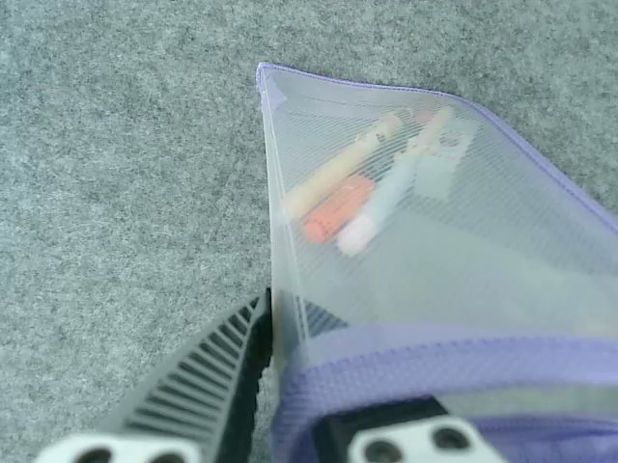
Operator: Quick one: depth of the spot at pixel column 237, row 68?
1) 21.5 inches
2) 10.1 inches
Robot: 2
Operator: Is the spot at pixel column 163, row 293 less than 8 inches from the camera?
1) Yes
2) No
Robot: 2
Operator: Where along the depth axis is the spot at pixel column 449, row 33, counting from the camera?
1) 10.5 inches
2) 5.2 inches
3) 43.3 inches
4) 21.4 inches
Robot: 1
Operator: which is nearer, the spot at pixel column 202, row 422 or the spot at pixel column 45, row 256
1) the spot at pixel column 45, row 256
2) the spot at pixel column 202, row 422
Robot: 2
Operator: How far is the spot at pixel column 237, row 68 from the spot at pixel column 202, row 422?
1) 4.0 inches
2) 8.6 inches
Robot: 2
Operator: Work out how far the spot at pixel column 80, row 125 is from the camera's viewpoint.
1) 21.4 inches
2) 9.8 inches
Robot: 2
